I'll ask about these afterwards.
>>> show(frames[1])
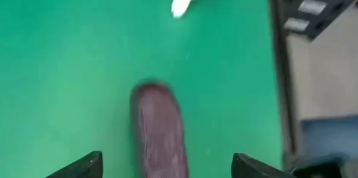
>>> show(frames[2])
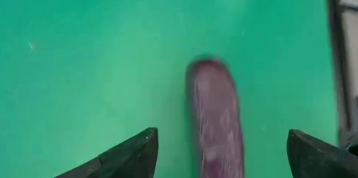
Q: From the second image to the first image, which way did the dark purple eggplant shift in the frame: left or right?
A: left
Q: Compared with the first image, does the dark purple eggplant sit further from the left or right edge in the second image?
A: left
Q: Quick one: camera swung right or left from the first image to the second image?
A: left
